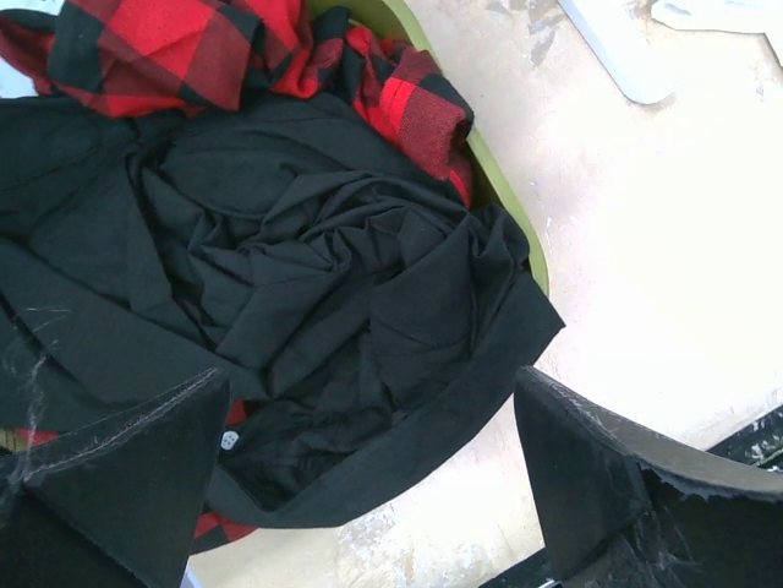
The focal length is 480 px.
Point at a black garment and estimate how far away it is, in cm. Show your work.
Location: (267, 245)
Edge pixels: (280, 97), (280, 526)
Apparent span = 526 - 97 = 429 px
Real span ~ 22.5 cm
Distance = focal length * real span / apparent span = 480 * 22.5 / 429 = 25.2 cm
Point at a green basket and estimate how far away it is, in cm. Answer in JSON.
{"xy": [389, 18], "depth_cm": 26.7}
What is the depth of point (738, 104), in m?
0.404
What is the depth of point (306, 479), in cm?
25.4
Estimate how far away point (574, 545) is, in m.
0.100
